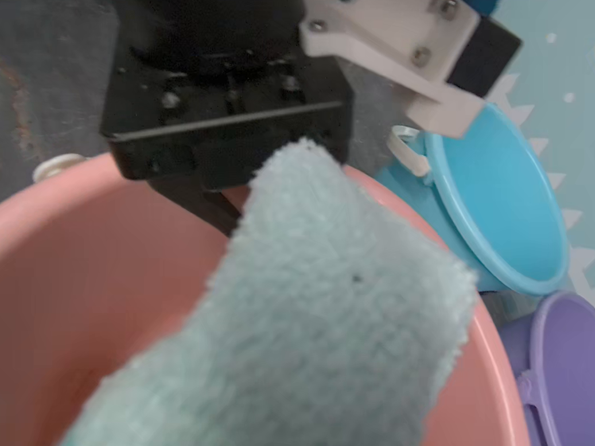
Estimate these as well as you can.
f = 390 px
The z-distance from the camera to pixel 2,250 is 5.1 in.
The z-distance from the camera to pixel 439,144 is 13.3 in.
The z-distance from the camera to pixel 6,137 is 13.6 in.
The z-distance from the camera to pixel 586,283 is 21.3 in.
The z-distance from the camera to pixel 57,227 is 5.6 in.
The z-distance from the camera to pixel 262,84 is 4.6 in.
